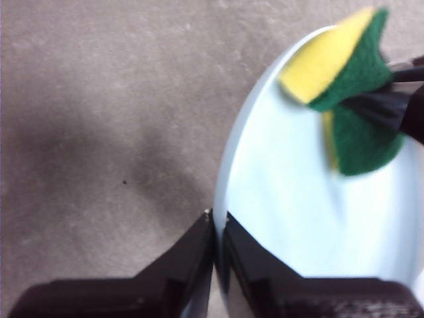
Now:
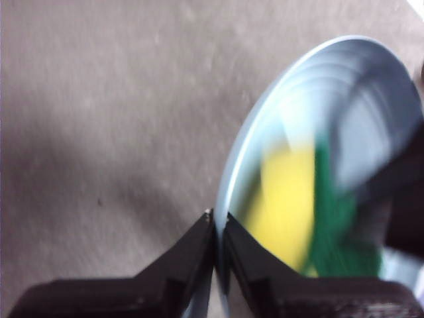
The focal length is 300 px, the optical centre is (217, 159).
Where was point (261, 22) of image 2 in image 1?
[293, 12]
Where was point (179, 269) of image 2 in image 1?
on the gripper
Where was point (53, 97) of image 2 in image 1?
[85, 76]
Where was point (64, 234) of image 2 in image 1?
[90, 209]
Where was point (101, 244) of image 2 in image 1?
[124, 222]
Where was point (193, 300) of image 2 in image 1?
on the gripper
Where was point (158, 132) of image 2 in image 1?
[184, 116]
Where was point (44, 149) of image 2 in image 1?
[75, 126]
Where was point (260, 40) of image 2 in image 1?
[291, 31]
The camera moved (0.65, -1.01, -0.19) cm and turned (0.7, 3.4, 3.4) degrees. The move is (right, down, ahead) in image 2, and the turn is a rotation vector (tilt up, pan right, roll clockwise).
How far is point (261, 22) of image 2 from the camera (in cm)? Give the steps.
Match in image 1: (293, 12)
Lens distortion: small
Without the rotation = (293, 12) rotated by (-0.7, -3.4, -3.4) degrees = (265, 15)
Shift in y = 15 - 22 = -7 px, too small to triangulate
Depth ≈ 49.6 cm
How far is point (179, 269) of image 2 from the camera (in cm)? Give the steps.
Match in image 1: it moves with the camera, so can't triangulate
Depth ≈ 8.2 cm
